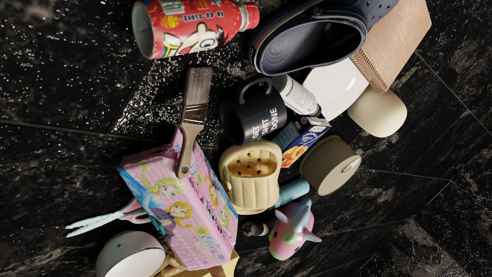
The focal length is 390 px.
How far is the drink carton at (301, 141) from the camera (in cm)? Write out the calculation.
Edge pixels: (281, 167), (328, 122)
Actual span across the view ≈ 12.2 cm
Span in pixels = √((328 - 281)² + (167 - 122)²) = 65 px
Depth = focal length · actual span / span in pixels = 390 · 12.2 / 65 = 73.2 cm
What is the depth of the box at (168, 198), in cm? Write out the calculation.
Edge pixels: (150, 149), (226, 263)
Actual span across the view ≈ 21.1 cm
Span in pixels = √((226 - 150)² + (263 - 149)²) = 137 px
Depth = focal length · actual span / span in pixels = 390 · 21.1 / 137 = 60.1 cm
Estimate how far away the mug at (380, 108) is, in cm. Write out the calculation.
Edge pixels: (360, 94), (399, 129)
Actual span across the view ≈ 11.0 cm
Span in pixels = √((399 - 360)² + (129 - 94)²) = 52 px
Depth = focal length · actual span / span in pixels = 390 · 11.0 / 52 = 82.5 cm
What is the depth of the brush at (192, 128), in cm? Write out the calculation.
Edge pixels: (200, 66), (183, 178)
Actual span across the view ≈ 14.7 cm
Span in pixels = √((200 - 183)² + (178 - 66)²) = 113 px
Depth = focal length · actual span / span in pixels = 390 · 14.7 / 113 = 50.7 cm
